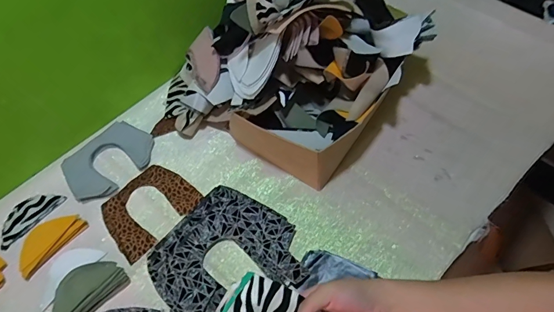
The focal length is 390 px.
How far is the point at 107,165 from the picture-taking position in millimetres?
686

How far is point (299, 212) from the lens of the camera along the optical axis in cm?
61.7

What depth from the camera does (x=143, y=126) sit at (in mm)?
738

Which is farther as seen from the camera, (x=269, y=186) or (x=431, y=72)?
(x=431, y=72)

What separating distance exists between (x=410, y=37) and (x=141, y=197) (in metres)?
0.499

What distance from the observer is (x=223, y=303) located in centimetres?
41.7

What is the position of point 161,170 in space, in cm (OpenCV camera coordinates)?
(-19.9, 2.5, 68.0)

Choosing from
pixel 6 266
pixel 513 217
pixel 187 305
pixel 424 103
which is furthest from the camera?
pixel 513 217

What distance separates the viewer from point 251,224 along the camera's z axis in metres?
0.600

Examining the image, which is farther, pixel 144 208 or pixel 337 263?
pixel 144 208

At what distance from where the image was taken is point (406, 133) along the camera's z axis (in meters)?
0.677

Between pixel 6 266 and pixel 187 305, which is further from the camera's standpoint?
pixel 6 266

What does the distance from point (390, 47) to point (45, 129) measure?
57.9cm

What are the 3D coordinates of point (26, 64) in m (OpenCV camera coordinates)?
(-0.370, -0.135, 0.582)

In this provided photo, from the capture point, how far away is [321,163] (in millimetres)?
571

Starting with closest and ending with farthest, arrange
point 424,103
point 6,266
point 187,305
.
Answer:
point 187,305 < point 6,266 < point 424,103

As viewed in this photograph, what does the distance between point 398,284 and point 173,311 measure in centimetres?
31.1

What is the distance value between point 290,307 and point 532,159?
475 mm

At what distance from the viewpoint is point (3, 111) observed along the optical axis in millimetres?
594

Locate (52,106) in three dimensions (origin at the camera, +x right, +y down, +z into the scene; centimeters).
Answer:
(-36.7, -8.1, 64.4)

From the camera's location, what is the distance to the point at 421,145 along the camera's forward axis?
66.3cm

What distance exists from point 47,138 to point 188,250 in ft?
1.062

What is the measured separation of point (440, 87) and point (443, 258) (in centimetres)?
31.8
